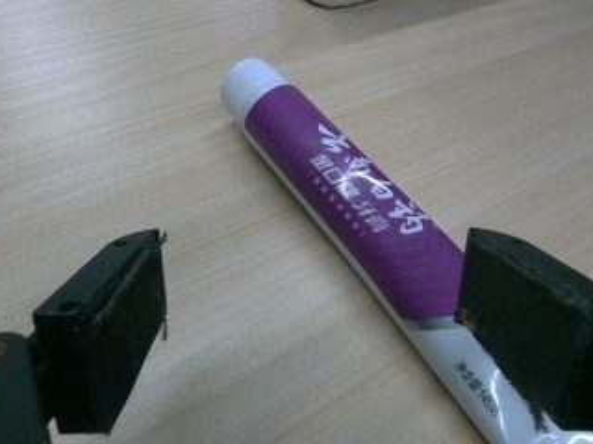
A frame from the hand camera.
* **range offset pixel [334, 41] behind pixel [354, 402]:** 12.0 cm
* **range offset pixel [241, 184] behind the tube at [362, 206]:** 2.8 cm
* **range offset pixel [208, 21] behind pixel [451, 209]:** 6.3 cm
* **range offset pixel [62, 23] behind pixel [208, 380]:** 9.7 cm
